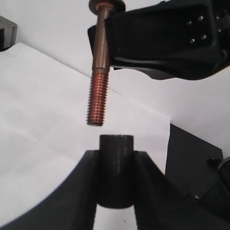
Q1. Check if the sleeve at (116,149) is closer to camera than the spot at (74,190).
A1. No.

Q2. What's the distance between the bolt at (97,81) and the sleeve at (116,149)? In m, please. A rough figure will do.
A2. Around 0.03 m.

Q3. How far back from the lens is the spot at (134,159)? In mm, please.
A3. 109 mm, roughly.

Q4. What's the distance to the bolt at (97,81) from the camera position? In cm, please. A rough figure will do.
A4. Estimated at 11 cm.

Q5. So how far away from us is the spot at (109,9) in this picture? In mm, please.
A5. The camera is 126 mm from the spot at (109,9).

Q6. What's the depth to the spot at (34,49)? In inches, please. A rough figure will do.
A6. Roughly 31 in from the viewpoint.

